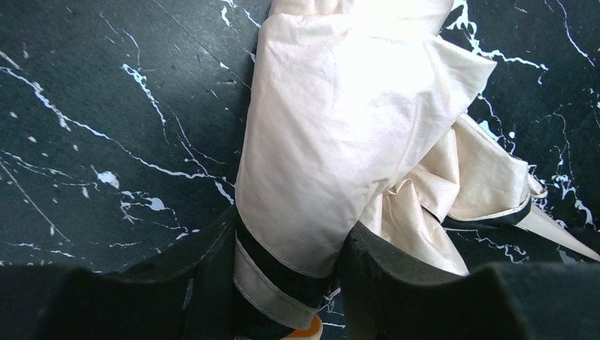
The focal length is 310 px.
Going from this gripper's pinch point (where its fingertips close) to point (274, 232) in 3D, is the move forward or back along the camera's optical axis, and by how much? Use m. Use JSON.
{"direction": "back", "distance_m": 0.043}

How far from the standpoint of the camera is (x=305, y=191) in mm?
98

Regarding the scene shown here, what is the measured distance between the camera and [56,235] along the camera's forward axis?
13.0cm

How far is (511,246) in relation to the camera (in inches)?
8.24

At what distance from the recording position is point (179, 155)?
13.6 cm

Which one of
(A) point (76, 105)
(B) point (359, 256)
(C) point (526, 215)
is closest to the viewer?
(B) point (359, 256)

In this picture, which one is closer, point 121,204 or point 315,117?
point 315,117

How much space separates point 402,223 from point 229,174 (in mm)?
81

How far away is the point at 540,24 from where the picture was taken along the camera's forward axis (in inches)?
6.83

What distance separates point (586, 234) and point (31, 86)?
35.0 cm

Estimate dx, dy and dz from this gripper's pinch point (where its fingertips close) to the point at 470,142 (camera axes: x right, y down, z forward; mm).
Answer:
(93, -33, 6)

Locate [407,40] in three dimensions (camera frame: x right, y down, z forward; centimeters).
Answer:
(3.7, -4.4, 10.1)

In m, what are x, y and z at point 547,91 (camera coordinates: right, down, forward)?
(0.156, -0.050, 0.186)

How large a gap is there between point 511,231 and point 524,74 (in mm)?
102

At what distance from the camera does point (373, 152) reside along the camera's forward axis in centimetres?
10.0

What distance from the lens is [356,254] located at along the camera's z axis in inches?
3.69

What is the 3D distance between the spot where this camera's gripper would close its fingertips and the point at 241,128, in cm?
4.5

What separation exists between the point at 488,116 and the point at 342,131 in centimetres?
13.1

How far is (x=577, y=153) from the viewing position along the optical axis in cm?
20.6

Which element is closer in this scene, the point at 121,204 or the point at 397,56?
the point at 397,56

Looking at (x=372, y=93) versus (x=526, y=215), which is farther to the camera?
(x=526, y=215)

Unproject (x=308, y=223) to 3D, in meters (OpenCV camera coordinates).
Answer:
(0.005, 0.017, 0.102)

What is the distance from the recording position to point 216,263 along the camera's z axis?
89 millimetres

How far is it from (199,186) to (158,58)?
0.188 ft

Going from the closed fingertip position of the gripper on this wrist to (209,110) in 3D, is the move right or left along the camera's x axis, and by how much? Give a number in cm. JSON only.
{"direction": "left", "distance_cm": 3.5}

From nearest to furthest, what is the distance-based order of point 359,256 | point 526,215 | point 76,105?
1. point 359,256
2. point 76,105
3. point 526,215

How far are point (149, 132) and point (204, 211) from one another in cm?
4.3
